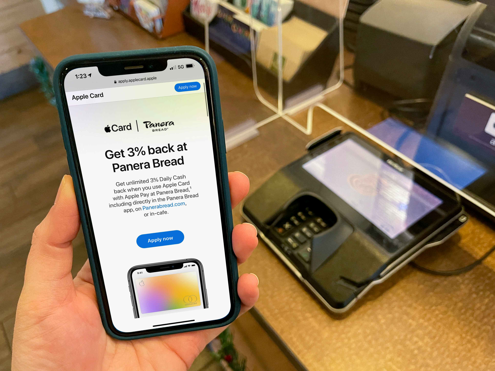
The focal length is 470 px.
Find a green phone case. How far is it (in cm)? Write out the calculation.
Position in the image: (77, 179)
Opposite edges: (124, 52), (180, 331)
Apparent size = √((180 - 124)² + (331 - 52)²) = 285 px
Actual size ≈ 14.3 cm
Depth = focal length × actual size / apparent size = 470 × 14.3 / 285 = 23.6 cm
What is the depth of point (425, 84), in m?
0.32
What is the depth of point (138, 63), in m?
0.23
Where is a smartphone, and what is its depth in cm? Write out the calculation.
Position in the image: (151, 187)
Opposite edges: (127, 52), (176, 331)
Apparent size = √((176 - 127)² + (331 - 52)²) = 283 px
Actual size ≈ 14.7 cm
Depth = focal length × actual size / apparent size = 470 × 14.7 / 283 = 24.4 cm
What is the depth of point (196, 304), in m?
0.25
